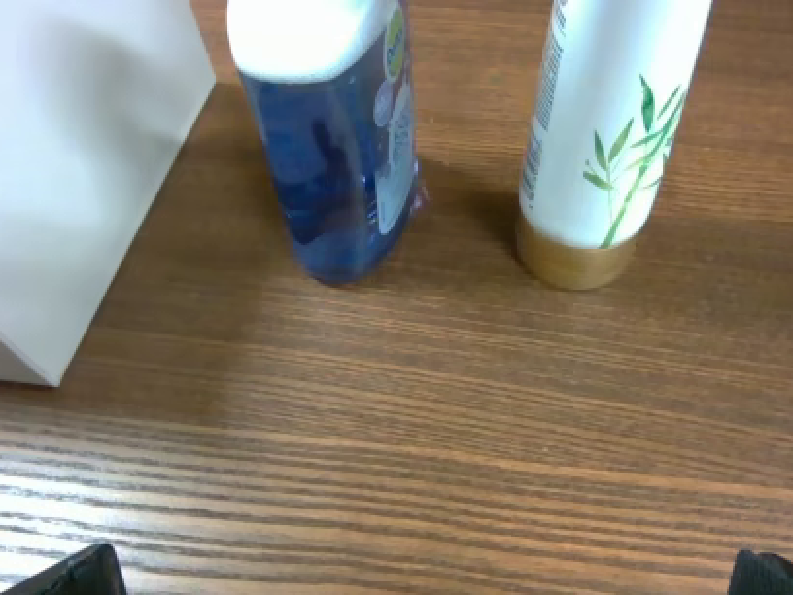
**To get the tool pointing straight at the small Pantene bottle near column 624, row 41, which way do I go and by how much in centimeters? Answer in a sentence.**
The planar move that aligns the end effector with the small Pantene bottle near column 624, row 41 is 4.8 cm right and 7.6 cm up.

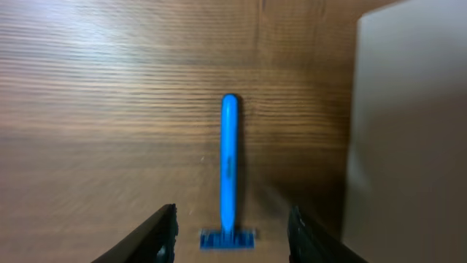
**To get the tool pointing straight at the blue toothbrush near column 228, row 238, which way do I go and by how much in centimeters? Answer in a sentence.**
The planar move that aligns the end effector with the blue toothbrush is 0.4 cm left and 7.3 cm down.

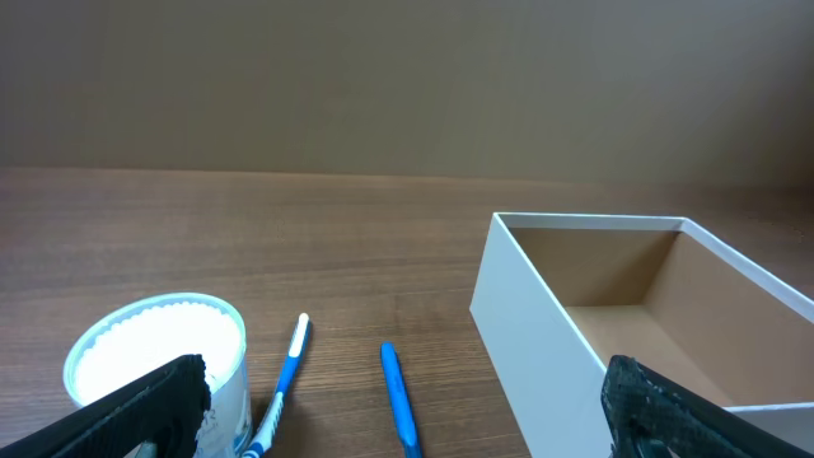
**To get the tool pointing straight at the blue toothbrush near column 400, row 402, which way do I go and by how much in centimeters? Answer in a sentence.**
The planar move that aligns the end effector with the blue toothbrush near column 400, row 402 is 0.5 cm left and 15.0 cm down.

